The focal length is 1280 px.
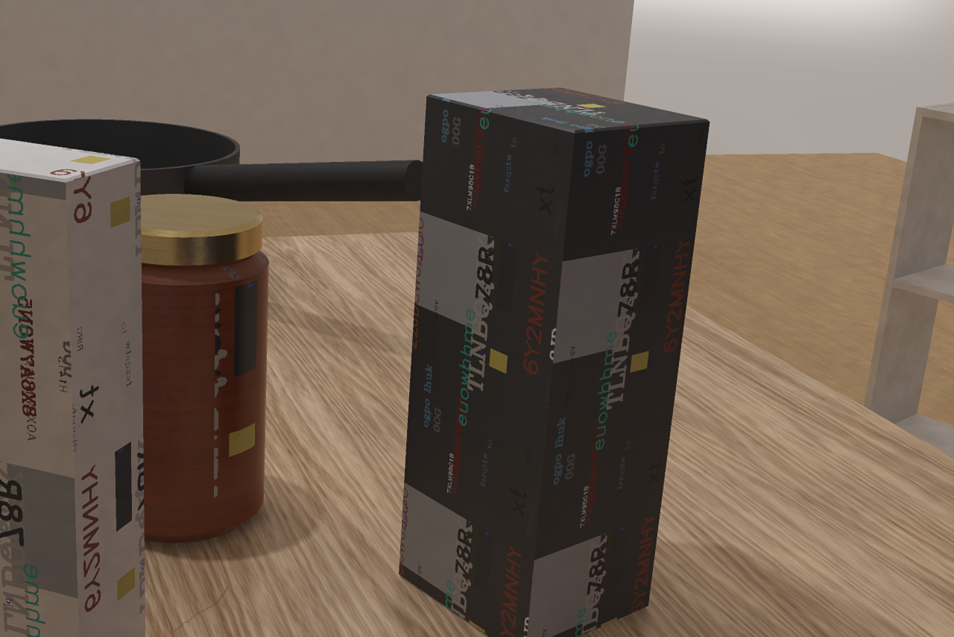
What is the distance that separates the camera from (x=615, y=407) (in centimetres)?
45.3

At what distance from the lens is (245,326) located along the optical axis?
0.507 metres

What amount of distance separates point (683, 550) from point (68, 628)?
0.858 ft

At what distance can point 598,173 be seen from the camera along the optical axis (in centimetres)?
41.4

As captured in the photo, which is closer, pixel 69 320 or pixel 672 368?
pixel 69 320

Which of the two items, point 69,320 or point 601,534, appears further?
point 601,534

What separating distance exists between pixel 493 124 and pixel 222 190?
1.175 feet

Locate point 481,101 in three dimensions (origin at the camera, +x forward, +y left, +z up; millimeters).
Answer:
(445, -2, 75)

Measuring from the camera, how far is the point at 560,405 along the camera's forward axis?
433 millimetres

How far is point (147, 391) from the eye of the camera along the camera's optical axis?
49.8 centimetres

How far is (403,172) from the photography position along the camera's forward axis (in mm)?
672

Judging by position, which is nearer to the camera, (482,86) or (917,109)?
(917,109)

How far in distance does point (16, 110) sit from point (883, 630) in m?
3.754

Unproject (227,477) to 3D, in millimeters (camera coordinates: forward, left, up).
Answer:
(520, 101, -64)

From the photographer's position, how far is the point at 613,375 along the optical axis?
448 millimetres

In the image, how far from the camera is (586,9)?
5482 mm

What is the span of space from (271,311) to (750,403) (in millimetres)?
306
